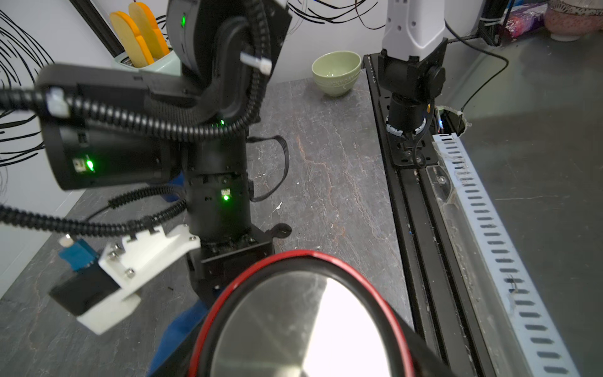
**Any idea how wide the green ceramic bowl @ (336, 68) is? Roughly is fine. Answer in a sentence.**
That'd be about 103 mm.

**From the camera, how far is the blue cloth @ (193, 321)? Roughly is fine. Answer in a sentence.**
It's roughly 83 mm from the lens.

